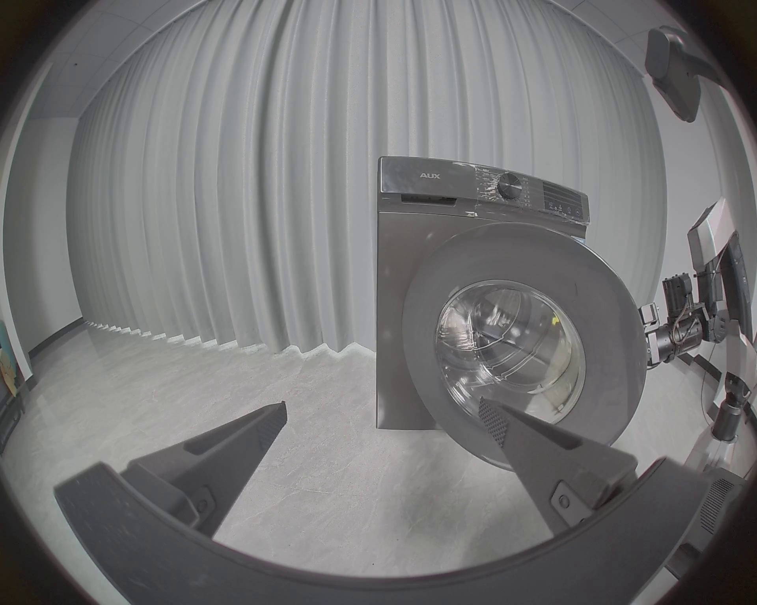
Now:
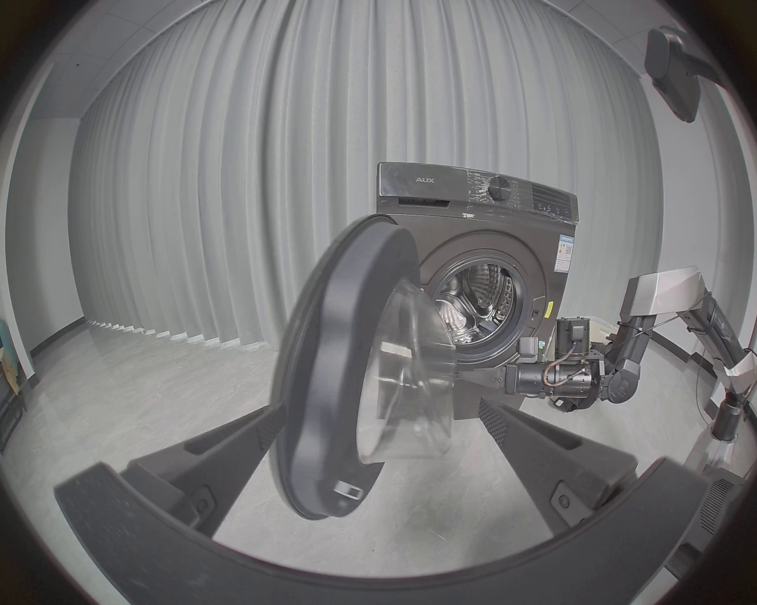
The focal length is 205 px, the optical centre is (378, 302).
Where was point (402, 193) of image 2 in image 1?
[405, 190]
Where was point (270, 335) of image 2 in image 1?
[268, 337]
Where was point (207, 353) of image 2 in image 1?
[204, 356]
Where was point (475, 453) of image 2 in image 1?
[479, 462]
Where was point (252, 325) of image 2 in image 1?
[249, 327]
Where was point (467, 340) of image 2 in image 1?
[471, 346]
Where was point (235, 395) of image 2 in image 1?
[231, 400]
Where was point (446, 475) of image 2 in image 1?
[448, 485]
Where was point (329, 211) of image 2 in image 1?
[328, 210]
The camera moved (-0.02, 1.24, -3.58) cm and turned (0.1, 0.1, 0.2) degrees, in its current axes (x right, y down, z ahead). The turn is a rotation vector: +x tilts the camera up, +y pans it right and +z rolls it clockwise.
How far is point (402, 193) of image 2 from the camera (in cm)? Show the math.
Same point in image 1: (405, 190)
Lens distortion: too large to triangulate
Estimated depth ≈ 43.2 cm
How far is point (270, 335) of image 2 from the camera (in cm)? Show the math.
Same point in image 1: (268, 337)
Lens distortion: too large to triangulate
Estimated depth ≈ 112.9 cm
